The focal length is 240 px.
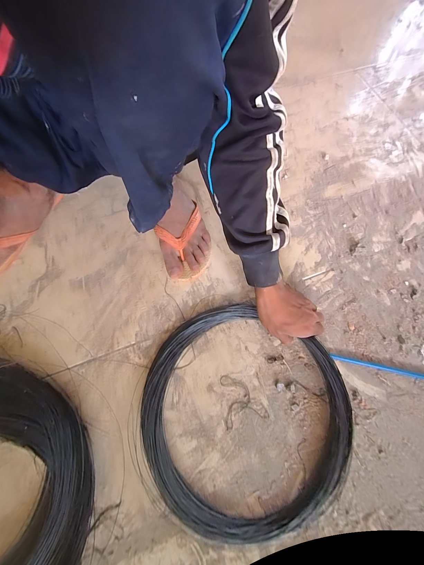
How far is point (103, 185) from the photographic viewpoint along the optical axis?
49.2 centimetres

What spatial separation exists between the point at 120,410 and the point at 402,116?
0.908 m

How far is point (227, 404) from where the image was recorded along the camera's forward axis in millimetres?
361

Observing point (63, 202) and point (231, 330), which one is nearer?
point (231, 330)

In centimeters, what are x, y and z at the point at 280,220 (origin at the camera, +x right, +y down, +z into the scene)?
(9.0, -8.1, 31.4)

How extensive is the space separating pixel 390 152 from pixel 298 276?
41.7 cm

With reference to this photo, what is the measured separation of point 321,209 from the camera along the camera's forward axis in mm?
501

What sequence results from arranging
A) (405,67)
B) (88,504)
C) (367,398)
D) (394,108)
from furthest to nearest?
(405,67), (394,108), (367,398), (88,504)

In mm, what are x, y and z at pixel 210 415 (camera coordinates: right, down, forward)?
(-2, 197, 354)

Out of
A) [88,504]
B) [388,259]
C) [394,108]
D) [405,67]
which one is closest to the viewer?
[88,504]

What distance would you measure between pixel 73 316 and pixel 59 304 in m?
0.032

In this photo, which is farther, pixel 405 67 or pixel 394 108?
pixel 405 67

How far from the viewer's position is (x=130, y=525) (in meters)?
0.302

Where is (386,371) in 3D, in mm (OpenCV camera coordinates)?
(281, 144, 383)

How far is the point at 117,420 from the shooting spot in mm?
340

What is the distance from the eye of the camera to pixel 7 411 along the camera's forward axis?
1.033 feet

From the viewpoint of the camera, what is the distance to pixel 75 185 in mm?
374

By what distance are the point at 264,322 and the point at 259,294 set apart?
0.050 meters

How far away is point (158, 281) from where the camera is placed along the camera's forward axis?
431 millimetres

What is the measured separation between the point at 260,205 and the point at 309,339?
22.7 cm

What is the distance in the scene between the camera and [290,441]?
34.5 cm

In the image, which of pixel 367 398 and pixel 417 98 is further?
pixel 417 98

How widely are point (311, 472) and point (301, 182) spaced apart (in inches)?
20.73
